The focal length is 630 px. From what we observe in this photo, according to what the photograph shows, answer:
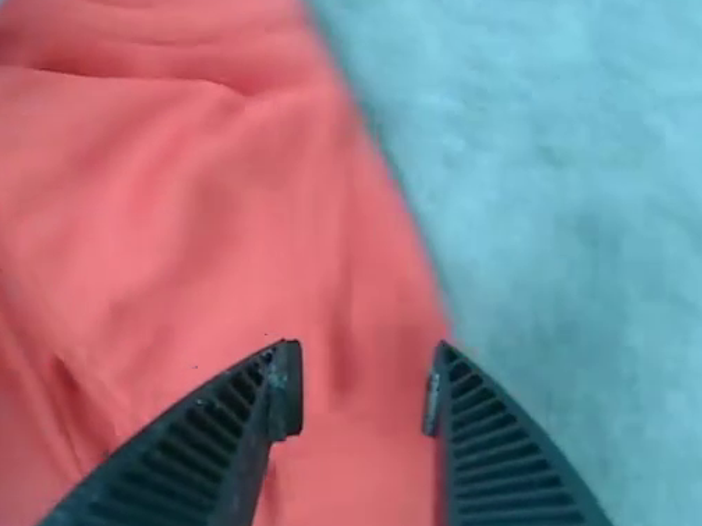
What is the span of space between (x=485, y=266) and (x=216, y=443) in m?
0.132

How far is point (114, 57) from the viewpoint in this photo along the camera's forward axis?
0.596 ft

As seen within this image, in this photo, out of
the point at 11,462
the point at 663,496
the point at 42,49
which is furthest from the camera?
the point at 663,496

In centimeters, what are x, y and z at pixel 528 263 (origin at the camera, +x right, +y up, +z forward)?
(6.0, 0.0, 21.3)

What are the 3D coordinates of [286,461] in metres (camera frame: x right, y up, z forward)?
(-0.022, -0.067, 0.213)

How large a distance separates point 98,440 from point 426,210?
5.08 inches

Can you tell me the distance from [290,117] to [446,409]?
0.111m

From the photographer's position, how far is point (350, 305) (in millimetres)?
205

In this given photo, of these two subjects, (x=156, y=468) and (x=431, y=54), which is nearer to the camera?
(x=156, y=468)

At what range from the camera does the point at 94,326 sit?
0.640 feet

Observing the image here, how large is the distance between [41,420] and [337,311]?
0.327 feet

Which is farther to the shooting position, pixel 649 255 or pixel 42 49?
pixel 649 255

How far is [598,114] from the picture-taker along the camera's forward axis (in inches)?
8.13

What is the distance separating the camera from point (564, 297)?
8.53 inches

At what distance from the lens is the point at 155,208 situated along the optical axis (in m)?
0.191

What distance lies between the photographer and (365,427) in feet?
0.704

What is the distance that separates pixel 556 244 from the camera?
0.213 meters
